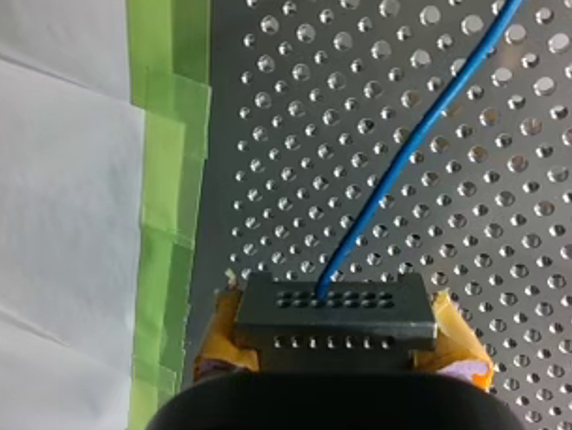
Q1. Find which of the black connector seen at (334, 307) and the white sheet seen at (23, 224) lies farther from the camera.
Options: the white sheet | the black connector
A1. the white sheet

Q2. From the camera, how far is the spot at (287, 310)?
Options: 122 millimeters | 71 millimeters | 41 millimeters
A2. 122 millimeters

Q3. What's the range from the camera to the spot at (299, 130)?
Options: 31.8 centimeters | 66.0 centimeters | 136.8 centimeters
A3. 31.8 centimeters

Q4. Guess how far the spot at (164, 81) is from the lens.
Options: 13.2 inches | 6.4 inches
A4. 13.2 inches

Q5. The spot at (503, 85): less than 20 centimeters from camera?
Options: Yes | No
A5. No

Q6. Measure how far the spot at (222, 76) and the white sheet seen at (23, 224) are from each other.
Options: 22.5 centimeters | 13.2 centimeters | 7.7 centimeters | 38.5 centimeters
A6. 22.5 centimeters

